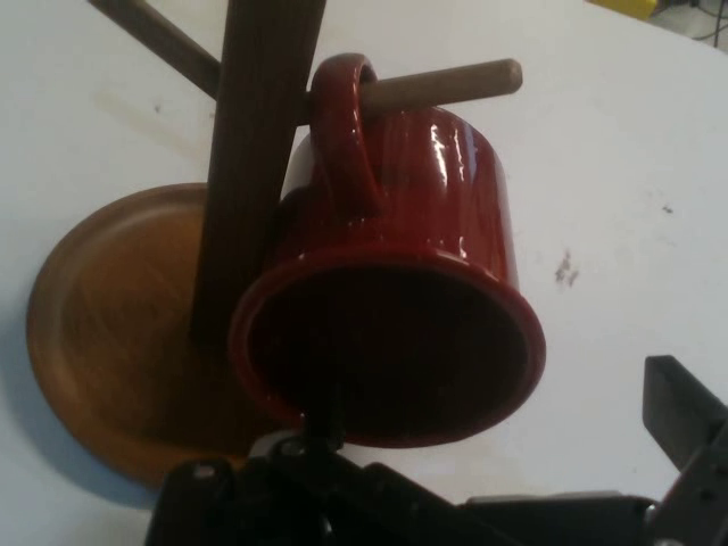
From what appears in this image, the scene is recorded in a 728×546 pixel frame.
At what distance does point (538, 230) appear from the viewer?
1.326 ft

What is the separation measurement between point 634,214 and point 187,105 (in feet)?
0.916

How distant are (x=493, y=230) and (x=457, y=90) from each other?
0.048 meters

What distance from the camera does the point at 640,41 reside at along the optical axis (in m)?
0.572

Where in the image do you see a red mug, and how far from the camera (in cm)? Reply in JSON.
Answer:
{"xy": [399, 229], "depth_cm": 19.6}

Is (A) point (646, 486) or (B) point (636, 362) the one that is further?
(B) point (636, 362)

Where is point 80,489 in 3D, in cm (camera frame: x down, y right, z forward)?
(8.0, -10.5, 25.6)

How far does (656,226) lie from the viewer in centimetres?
43.2

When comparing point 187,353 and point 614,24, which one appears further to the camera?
point 614,24

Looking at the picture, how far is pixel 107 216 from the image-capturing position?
30.9cm

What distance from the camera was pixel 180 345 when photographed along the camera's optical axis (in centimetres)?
28.5

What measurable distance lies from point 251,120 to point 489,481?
19.1cm

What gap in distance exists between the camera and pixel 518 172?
0.432m

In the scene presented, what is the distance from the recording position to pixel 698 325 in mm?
389

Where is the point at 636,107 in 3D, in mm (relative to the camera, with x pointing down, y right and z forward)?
(-121, 199, 509)

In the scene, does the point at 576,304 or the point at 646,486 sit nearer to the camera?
the point at 646,486

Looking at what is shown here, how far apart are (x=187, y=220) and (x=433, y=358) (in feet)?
0.462

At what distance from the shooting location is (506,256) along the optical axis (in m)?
0.214
